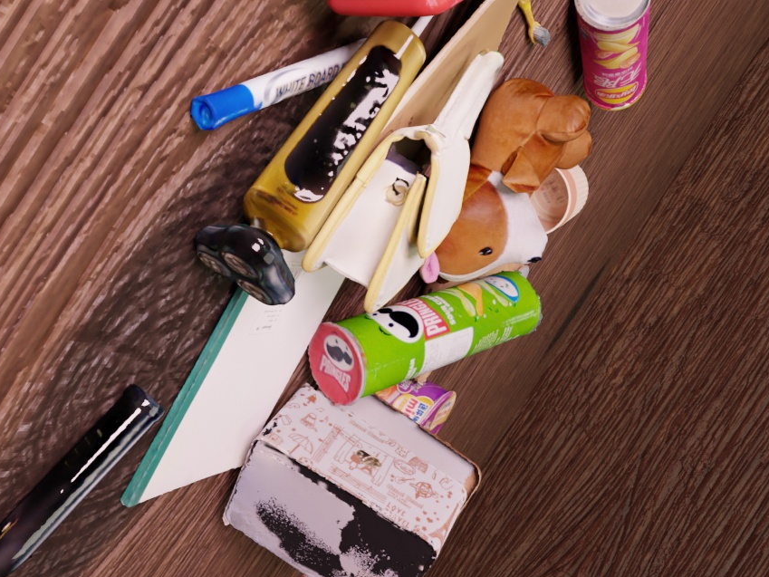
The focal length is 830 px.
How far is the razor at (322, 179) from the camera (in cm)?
44.7
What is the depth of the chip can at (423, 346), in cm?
75.5
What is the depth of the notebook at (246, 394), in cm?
60.9
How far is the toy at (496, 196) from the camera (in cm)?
73.8
